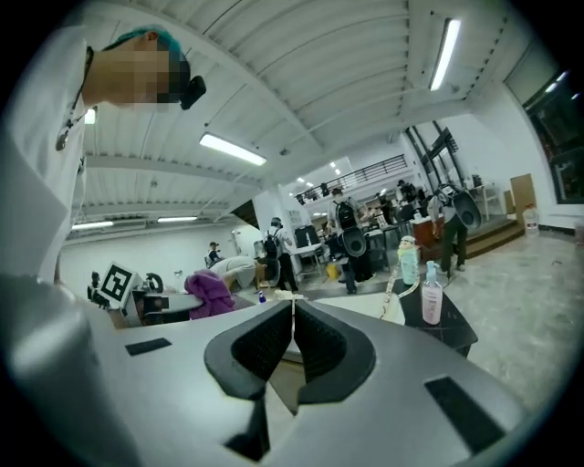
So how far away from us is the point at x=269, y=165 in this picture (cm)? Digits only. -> 300.9
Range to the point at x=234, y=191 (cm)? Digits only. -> 373.3
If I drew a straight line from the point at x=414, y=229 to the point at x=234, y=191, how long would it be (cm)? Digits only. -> 438.2
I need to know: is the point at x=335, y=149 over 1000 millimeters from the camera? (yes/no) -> Yes
